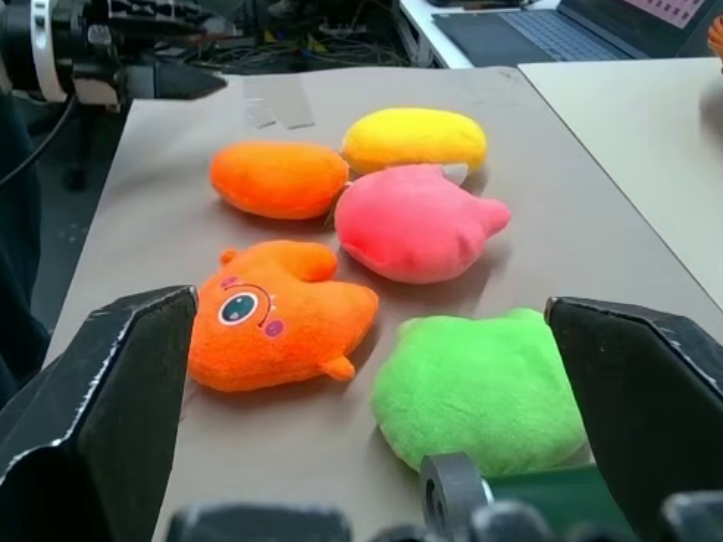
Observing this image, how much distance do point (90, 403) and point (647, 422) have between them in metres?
0.069

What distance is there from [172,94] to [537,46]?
0.762 m

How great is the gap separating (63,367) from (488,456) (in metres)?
0.199

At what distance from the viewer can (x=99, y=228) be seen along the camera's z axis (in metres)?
0.390

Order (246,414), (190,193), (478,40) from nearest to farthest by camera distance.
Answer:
(246,414)
(190,193)
(478,40)

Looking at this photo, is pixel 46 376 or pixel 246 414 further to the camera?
pixel 246 414

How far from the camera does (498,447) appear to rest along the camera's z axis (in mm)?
235

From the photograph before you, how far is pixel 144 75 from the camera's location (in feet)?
1.245

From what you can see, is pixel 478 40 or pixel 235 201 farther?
pixel 478 40

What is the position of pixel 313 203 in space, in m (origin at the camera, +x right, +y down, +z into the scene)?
(-0.031, -0.044, 0.375)

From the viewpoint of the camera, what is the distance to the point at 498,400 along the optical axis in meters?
0.245

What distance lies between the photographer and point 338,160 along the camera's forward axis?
391 mm

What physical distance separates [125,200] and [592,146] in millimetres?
392

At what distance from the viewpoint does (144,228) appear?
0.394m

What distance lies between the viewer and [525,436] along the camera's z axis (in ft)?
0.780

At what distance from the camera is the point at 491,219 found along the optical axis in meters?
0.351

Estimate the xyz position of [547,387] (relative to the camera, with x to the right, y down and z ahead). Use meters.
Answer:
(0.080, 0.050, 0.252)

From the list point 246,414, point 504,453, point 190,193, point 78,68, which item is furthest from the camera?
point 190,193

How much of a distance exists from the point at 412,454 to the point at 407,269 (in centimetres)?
11.2

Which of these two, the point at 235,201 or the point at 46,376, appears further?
the point at 235,201

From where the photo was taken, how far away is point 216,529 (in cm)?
5.1

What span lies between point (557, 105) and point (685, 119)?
120mm

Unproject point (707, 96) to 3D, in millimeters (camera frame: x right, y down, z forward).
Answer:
(360, -182, 617)
